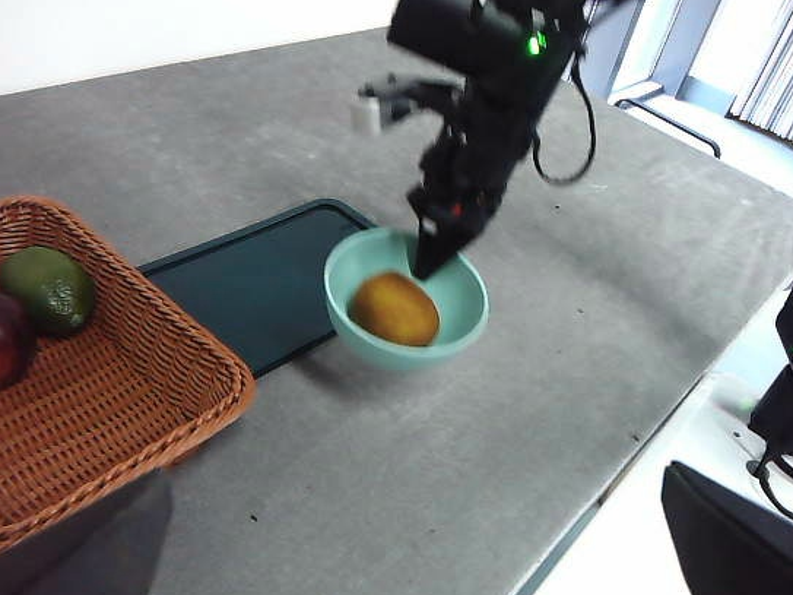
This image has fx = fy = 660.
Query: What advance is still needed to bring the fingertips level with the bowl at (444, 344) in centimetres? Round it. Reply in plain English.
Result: The bowl: 37 centimetres.
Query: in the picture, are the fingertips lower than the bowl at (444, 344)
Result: Yes.
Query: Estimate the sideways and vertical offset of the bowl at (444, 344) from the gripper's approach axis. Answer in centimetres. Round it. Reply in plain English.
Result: You'd move 2 centimetres to the right and 12 centimetres down.
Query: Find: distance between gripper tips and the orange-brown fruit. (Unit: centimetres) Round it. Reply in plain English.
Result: The orange-brown fruit is 40 centimetres away.
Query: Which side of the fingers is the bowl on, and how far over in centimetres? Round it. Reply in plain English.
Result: For the bowl: 2 centimetres to the right.
